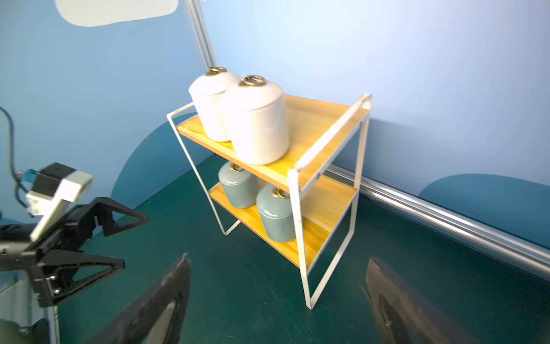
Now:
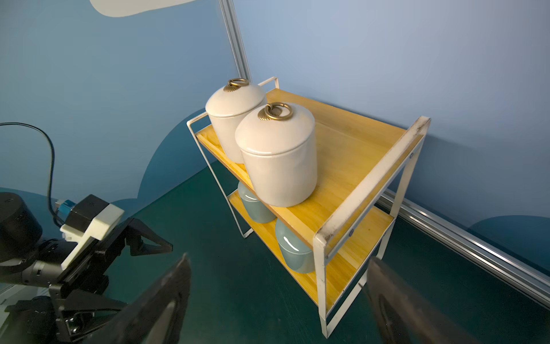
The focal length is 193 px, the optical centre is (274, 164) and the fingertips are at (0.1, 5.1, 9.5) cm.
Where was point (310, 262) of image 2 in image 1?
[290, 227]
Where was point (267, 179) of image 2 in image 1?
[248, 135]
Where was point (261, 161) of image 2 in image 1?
[243, 117]
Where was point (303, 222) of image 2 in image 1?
[280, 173]
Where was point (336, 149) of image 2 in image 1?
[302, 124]
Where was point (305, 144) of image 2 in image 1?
[277, 104]
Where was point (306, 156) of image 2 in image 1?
[278, 116]
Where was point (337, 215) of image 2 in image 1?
[305, 156]
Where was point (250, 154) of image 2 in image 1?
[233, 113]
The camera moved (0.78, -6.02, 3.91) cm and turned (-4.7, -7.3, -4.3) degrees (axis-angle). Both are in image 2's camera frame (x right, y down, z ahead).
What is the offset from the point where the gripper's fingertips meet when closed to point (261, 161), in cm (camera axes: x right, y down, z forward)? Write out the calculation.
In image 1: (243, 117)
Lens distortion: small, but non-square pixels can throw off triangulation
Depth by eye ≈ 15.9 cm
Right of the camera = (x - centre x) × depth / focal length = (261 - 274) × 15.9 / 193 = -1.1 cm
Down from the camera = (y - centre y) × depth / focal length = (161 - 164) × 15.9 / 193 = -0.2 cm
From the fingertips = (right, down, depth) - fingertips = (-1.1, -0.2, 15.9) - (0.1, 5.1, 9.5) = (-1.2, -5.3, 6.4) cm
Would the fingertips close on that exact spot? no
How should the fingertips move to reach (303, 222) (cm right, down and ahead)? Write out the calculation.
In image 1: (280, 173)
Lens distortion: small
Corrected for the turn = (280, 173) rotated by (4.7, 7.3, 4.3) degrees = (305, 159)
Parallax in y = 159 - 222 = -63 px
Pixels from centre = 159 - 164 = -5 px
Depth = (focal length × move down - pixels from centre × move ahead) / parallax = (193 × (-6.02) - (-5) × 3.91) / (-63) = (-1161.86 - (-19.55)) / (-63) = -1142.31 / (-63) = 18.1 cm
Right of the camera ≈ 2.7 cm
Down from the camera ≈ 5.1 cm
From the fingertips = (right, down, depth) - fingertips = (2.7, 5.1, 18.1) - (0.1, 5.1, 9.5) = (2.6, 0.0, 8.6) cm
Would the fingertips close on that exact spot? no
